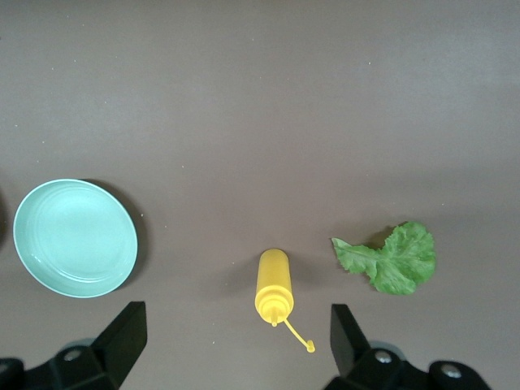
Sideways move to line up with the yellow squeeze bottle, please.
A. 0.026 m to the left
B. 0.026 m to the right
B

Robot, how far forward along the tool axis is the yellow squeeze bottle from your fingertips?
A. 0.111 m
B. 0.195 m
B

tcp to the leaf at x=403, y=264 along the approach axis, how far
A. 0.325 m
B. 0.150 m
A

Which way is the leaf at x=403, y=264 from the fingertips, left or right, and how far?
A. 0.240 m to the left
B. 0.240 m to the right
B

